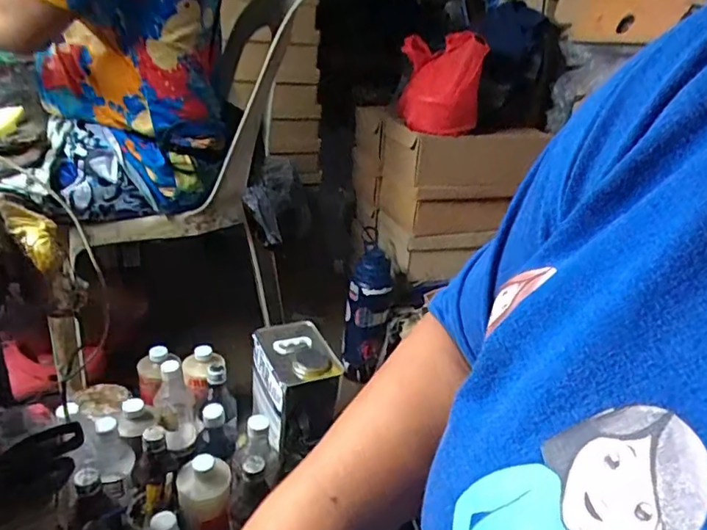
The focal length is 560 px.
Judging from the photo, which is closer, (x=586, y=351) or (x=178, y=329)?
(x=586, y=351)

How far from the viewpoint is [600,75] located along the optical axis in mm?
1019

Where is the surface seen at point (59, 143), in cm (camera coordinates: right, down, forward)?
(-43.1, -17.8, 81.9)

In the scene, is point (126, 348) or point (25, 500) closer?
point (25, 500)

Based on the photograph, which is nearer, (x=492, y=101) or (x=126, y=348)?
(x=492, y=101)

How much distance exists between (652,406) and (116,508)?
767mm

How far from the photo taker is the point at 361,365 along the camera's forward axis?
1187mm

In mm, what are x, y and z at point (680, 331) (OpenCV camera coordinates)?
(95, 19, 163)

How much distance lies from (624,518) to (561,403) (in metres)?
0.036

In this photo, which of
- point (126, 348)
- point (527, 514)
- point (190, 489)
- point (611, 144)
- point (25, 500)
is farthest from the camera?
point (126, 348)

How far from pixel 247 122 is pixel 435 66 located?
414mm

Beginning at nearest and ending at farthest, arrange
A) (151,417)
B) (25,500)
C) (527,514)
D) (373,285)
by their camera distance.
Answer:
(527,514)
(25,500)
(151,417)
(373,285)

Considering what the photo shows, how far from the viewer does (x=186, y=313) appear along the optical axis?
1339 millimetres

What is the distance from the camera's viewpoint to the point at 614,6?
95.5 centimetres

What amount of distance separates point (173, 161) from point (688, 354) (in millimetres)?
854

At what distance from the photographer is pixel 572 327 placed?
0.187 m

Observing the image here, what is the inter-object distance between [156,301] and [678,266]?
1240 millimetres

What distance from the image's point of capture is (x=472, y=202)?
1.175 meters

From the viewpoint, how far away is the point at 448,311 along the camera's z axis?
1.175ft

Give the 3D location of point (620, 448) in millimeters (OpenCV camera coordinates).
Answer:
(77, 53, 162)

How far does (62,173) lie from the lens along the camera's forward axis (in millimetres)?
824

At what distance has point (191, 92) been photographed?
2.939 ft

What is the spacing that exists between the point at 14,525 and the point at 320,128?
1.846 m
